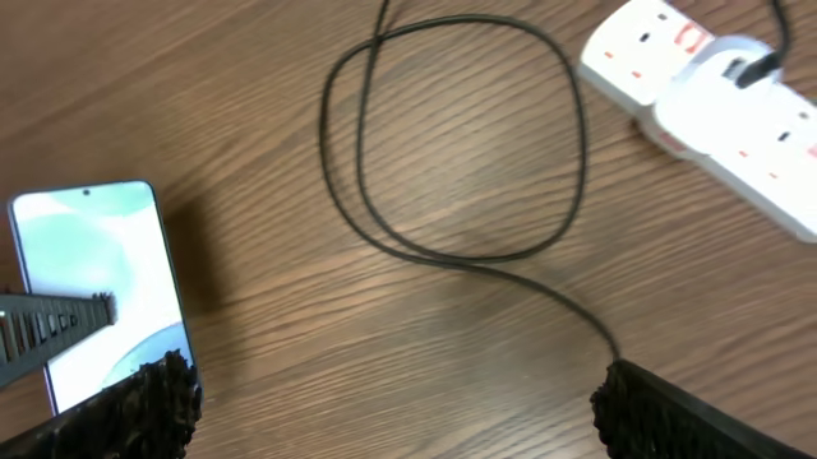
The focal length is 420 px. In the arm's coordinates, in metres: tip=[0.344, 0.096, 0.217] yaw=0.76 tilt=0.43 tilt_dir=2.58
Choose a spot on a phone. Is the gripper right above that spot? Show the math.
Phone: at (89, 230)
Where the gripper would land: (439, 270)
Error right in the picture ≈ -0.213 m
Error up in the picture ≈ 0.031 m
Picture right, in the arm's axes = (cos(yaw), sin(yaw)) = (cos(0.76), sin(0.76)) = (0.725, 0.689)
Picture up, in the arm's axes = (-sin(yaw), cos(yaw)) = (-0.689, 0.725)
Move = error right × picture right + error up × picture up = -0.213 × (0.725, 0.689) + 0.031 × (-0.689, 0.725) = (-0.176, -0.124) m
New position = tip + move = (0.344, 0.096) + (-0.176, -0.124) = (0.168, -0.028) m
Length of the move = √((-0.176)² + (-0.124)²) = 0.215 m
Lined up (within 0.02 m)? 0.215 ≥ 0.02, so no
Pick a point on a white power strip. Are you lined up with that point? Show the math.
White power strip: at (659, 64)
Where the gripper would land: (439, 270)
Error right in the picture ≈ 0.146 m
Error up in the picture ≈ 0.142 m
Picture right, in the arm's axes = (cos(yaw), sin(yaw)) = (cos(0.76), sin(0.76)) = (0.725, 0.689)
Picture up, in the arm's axes = (-sin(yaw), cos(yaw)) = (-0.689, 0.725)
Move = error right × picture right + error up × picture up = 0.146 × (0.725, 0.689) + 0.142 × (-0.689, 0.725) = (0.008, 0.204) m
New position = tip + move = (0.344, 0.096) + (0.008, 0.204) = (0.352, 0.300) m
Length of the move = √(0.008² + 0.204²) = 0.204 m
Lined up (within 0.02 m)? 0.204 ≥ 0.02, so no
